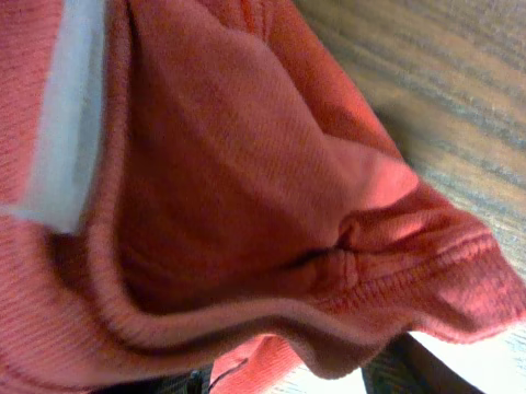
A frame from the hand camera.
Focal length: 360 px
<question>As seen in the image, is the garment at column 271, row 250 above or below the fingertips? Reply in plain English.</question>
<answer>In the image, the garment at column 271, row 250 is above the fingertips.</answer>
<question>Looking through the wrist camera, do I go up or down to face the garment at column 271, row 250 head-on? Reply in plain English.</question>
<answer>Up, in the image.</answer>
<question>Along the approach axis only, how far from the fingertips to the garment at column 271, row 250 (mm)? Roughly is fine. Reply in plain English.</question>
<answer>10 mm from the fingertips.</answer>
